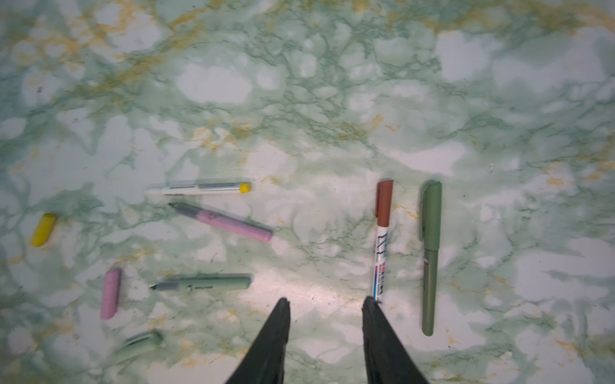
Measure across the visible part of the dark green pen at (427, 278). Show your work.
Physical span ≈ 13.5 cm
Edge pixels: (425, 334), (432, 183)
Span in pixels = √((432 - 425)² + (334 - 183)²) = 151 px
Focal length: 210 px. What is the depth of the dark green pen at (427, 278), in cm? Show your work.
Depth = focal length × physical span / span in pixels = 210 × 13.5 / 151 = 18.8 cm
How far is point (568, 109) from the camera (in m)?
0.18
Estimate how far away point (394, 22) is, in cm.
19.5
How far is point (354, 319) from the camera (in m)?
0.22
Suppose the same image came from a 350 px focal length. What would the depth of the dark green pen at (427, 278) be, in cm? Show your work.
Depth = focal length × physical span / span in pixels = 350 × 13.5 / 151 = 31.3 cm
